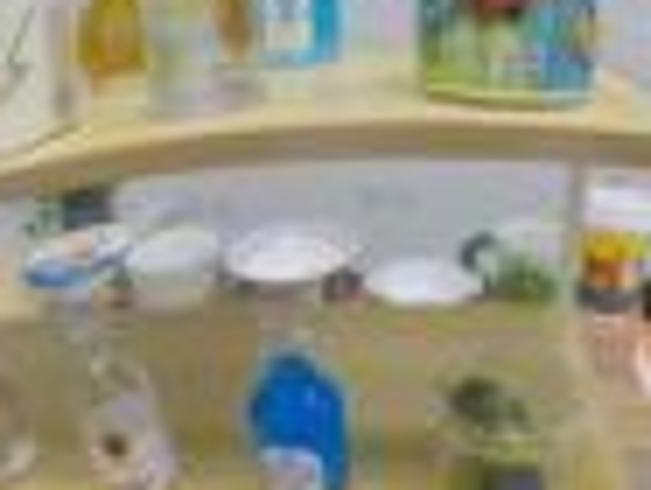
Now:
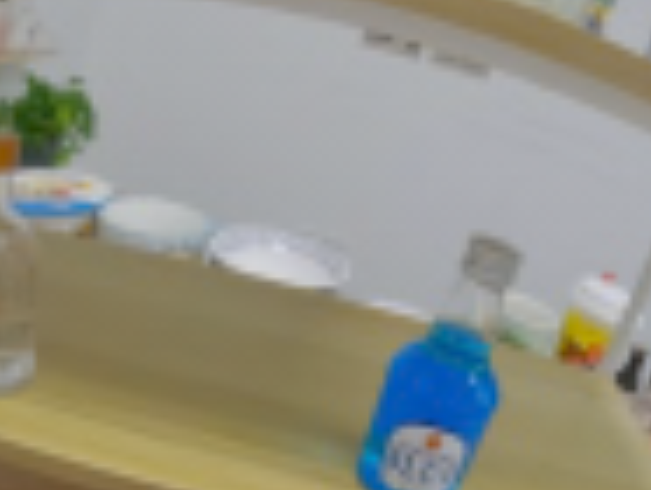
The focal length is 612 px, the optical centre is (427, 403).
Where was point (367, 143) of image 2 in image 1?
hidden
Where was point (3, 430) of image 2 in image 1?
out of view
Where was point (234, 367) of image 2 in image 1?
[189, 406]
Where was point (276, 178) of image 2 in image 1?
hidden
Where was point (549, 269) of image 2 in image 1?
hidden
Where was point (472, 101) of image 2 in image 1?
hidden
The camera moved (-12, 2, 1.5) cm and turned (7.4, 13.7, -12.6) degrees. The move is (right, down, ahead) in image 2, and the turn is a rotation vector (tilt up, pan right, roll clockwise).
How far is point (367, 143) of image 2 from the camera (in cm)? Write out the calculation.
In image 1: hidden, so can't triangulate
Depth ≈ 182.9 cm
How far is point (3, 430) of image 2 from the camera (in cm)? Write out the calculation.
In image 1: out of view, so can't triangulate
Depth ≈ 18.2 cm
